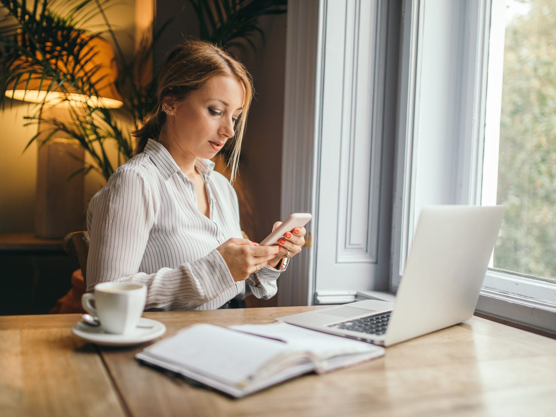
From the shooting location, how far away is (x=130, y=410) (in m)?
0.53

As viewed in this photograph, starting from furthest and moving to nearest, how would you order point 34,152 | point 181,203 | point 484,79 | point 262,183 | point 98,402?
point 34,152 > point 262,183 > point 484,79 > point 181,203 > point 98,402

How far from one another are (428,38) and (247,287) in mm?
1016

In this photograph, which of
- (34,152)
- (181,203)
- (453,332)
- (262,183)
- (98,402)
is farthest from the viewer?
(34,152)

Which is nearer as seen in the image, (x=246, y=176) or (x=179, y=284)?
(x=179, y=284)

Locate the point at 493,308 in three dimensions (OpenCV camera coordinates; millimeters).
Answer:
(571, 265, 1282)

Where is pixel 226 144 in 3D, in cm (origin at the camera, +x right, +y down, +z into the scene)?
(-24, -29, 221)

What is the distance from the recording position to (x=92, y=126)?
2336 mm

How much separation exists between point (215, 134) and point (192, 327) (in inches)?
29.2

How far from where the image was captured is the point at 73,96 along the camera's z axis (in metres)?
2.52

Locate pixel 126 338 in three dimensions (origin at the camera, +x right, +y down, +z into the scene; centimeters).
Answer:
(-23, 20, 73)

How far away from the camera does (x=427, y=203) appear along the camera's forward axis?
1629mm

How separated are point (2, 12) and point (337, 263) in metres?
2.63

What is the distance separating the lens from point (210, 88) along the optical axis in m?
1.36

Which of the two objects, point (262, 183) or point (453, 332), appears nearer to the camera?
point (453, 332)

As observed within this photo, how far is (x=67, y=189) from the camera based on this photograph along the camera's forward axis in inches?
105

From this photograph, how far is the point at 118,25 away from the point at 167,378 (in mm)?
3089

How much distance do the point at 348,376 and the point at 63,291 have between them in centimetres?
279

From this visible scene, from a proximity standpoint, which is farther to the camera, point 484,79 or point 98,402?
point 484,79

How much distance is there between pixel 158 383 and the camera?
0.61 meters

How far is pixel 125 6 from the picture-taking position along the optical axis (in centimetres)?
324

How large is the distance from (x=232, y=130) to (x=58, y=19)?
55.2 inches

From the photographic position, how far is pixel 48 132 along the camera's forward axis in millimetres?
2604
